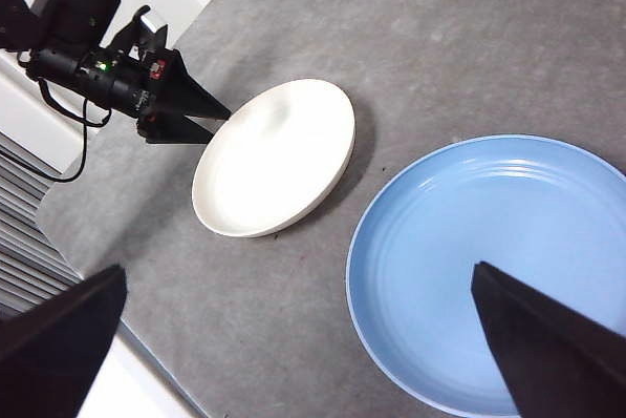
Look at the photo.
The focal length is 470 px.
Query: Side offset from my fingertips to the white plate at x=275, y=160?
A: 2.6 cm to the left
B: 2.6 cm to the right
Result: A
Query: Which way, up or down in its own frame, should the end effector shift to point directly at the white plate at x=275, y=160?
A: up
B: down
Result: B
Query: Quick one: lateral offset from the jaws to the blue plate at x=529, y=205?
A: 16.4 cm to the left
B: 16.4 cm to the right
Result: B
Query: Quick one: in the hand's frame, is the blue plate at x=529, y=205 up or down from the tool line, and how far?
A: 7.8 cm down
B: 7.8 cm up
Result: A
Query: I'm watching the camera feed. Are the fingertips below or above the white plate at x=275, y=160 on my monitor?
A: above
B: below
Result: B
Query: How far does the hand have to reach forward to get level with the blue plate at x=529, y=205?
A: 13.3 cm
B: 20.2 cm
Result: B
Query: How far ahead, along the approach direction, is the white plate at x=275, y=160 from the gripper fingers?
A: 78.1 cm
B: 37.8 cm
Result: B
